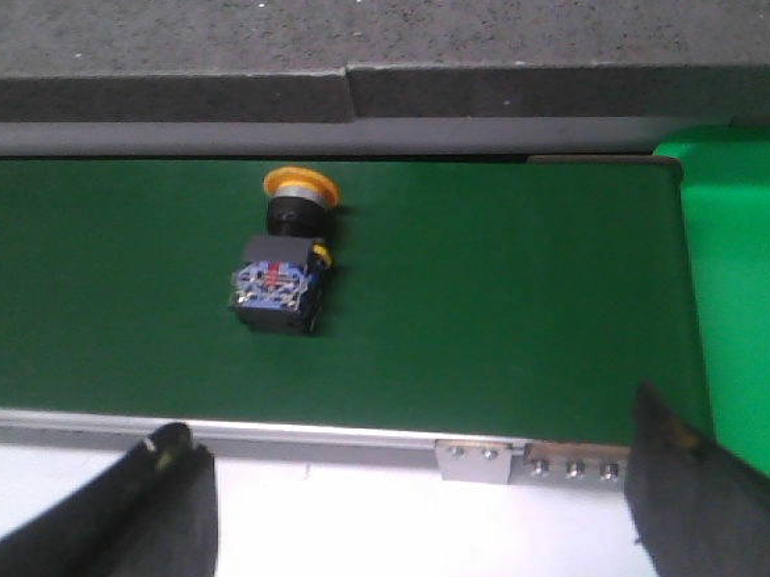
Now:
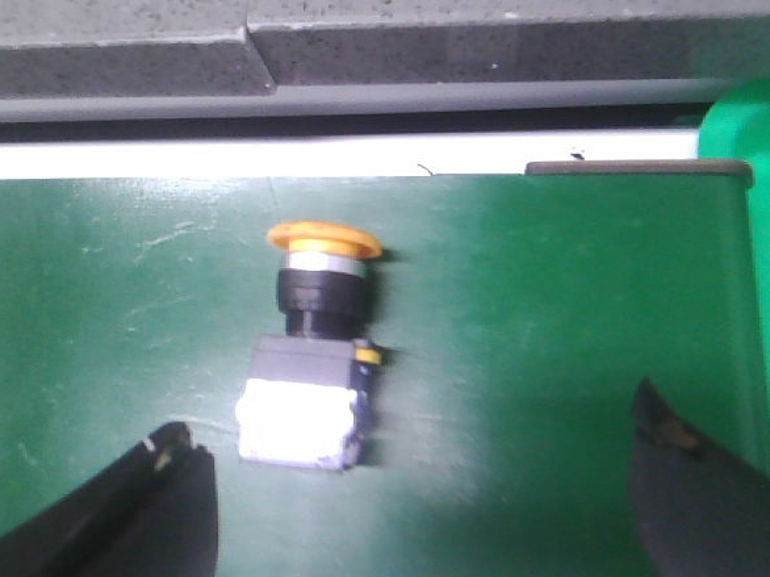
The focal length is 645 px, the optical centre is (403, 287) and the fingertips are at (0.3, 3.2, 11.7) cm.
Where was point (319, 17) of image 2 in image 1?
[395, 62]
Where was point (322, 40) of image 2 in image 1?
[394, 78]
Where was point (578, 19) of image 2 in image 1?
[563, 65]
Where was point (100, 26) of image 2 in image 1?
[249, 65]
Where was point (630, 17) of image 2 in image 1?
[596, 65]
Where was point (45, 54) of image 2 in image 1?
[207, 83]
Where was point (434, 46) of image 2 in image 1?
[467, 85]
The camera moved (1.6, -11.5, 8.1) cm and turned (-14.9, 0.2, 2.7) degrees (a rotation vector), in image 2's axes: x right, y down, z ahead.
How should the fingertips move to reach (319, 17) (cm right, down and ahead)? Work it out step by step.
Match in image 1: (395, 62)
Lens distortion: small
Corrected for the turn = (395, 62) rotated by (14.9, -0.2, -2.7) degrees = (375, -149)
Shift in y = -149 - 17 = -166 px
Pixels from centre = -149 - 287 = -436 px
Depth = (focal length × move down - pixels from centre × move ahead) / shift = (645 × (-11.5) - (-436) × 8.1) / (-166) = (-7417.5 - (-3531.6)) / (-166) = -3885.9 / (-166) = 23.4 cm
Right of the camera = (x - centre x) × depth / focal length = (319 - 403) × 23.4 / 645 = -3.0 cm
Down from the camera = (y - centre y) × depth / focal length = (17 - 287) × 23.4 / 645 = -9.8 cm
Offset = (right, down, depth) - fingertips = (-3.0, -9.8, 23.4) - (0.3, 3.2, 11.7) = (-3.3, -13.0, 11.7) cm
Between the fingers? no
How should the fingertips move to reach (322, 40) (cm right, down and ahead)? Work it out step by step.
Match in image 1: (394, 78)
Lens distortion: small
Corrected for the turn = (394, 78) rotated by (14.9, -0.2, -2.7) degrees = (375, -129)
Shift in y = -129 - 40 = -169 px
Pixels from centre = -129 - 287 = -416 px
Depth = (focal length × move down - pixels from centre × move ahead) / shift = (645 × (-11.5) - (-416) × 8.1) / (-169) = (-7417.5 - (-3369.6)) / (-169) = -4047.9 / (-169) = 24.0 cm
Right of the camera = (x - centre x) × depth / focal length = (322 - 403) × 24.0 / 645 = -3.0 cm
Down from the camera = (y - centre y) × depth / focal length = (40 - 287) × 24.0 / 645 = -9.2 cm
Offset = (right, down, depth) - fingertips = (-3.0, -9.2, 24.0) - (0.3, 3.2, 11.7) = (-3.3, -12.4, 12.3) cm
Between the fingers? no
